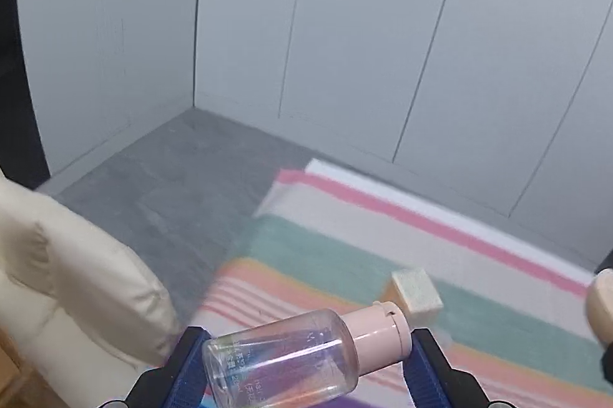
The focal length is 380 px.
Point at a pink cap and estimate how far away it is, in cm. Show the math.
Location: (378, 327)
Opposite edges: (369, 306), (389, 365)
Apparent span = sqrt((389 - 369)^2 + (365 - 306)^2) = 62 px
Actual span ≈ 1.9 cm
Depth = focal length * actual span / apparent span = 380 * 1.9 / 62 = 11.6 cm
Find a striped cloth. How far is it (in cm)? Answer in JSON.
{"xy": [326, 237], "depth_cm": 48.8}
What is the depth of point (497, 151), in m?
1.128
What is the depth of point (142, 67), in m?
1.192
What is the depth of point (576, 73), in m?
0.842
